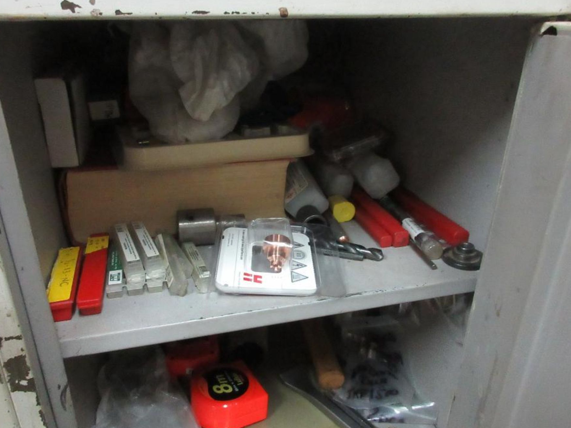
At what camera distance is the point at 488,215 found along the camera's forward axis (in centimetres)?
51

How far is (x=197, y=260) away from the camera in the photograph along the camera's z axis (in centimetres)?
49

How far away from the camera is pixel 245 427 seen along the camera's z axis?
0.67 m

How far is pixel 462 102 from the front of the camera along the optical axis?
1.73 ft

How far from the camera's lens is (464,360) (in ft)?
1.63

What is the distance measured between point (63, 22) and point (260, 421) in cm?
64

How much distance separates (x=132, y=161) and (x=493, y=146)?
388 mm

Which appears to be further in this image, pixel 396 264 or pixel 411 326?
pixel 411 326

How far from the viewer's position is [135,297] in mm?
448

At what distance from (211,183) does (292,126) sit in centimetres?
13

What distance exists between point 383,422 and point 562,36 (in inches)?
22.7

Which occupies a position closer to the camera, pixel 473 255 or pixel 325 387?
pixel 473 255

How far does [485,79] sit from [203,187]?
0.33 metres

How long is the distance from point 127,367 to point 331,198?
0.40 metres

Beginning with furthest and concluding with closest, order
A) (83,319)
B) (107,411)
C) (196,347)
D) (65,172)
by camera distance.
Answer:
1. (196,347)
2. (107,411)
3. (65,172)
4. (83,319)

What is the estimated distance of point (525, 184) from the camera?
0.39 meters

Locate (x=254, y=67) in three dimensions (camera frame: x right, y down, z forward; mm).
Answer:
(-36, -169, 532)

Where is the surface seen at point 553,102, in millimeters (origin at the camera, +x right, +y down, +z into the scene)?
(202, -84, 352)

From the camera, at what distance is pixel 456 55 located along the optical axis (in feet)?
1.74

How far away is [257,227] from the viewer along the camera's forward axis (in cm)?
56

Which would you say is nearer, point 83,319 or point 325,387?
point 83,319

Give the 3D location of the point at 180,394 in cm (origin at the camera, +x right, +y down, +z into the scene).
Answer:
(-15, 26, 67)

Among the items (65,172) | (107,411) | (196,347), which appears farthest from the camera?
(196,347)
